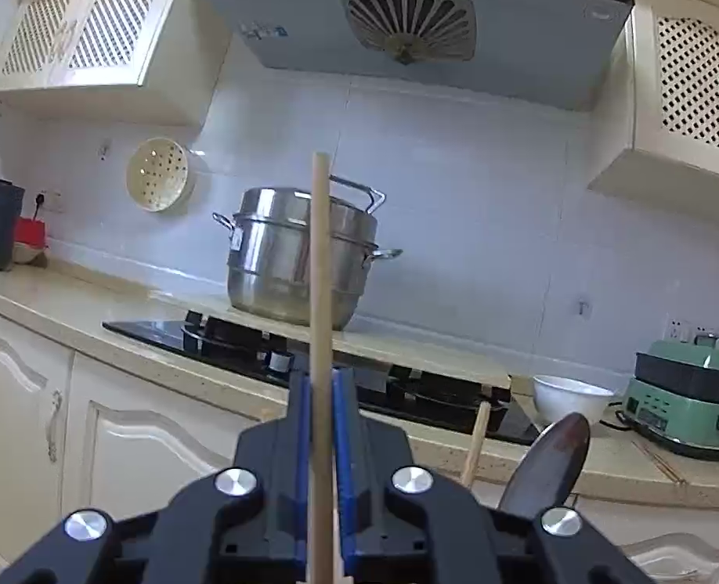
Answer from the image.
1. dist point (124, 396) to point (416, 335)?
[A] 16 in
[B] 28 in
B
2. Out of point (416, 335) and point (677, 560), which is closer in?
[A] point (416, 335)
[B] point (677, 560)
B
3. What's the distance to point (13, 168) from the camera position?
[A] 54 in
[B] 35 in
A
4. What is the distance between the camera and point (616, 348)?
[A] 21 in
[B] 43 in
B
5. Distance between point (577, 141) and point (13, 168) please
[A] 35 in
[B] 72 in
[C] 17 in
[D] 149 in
B
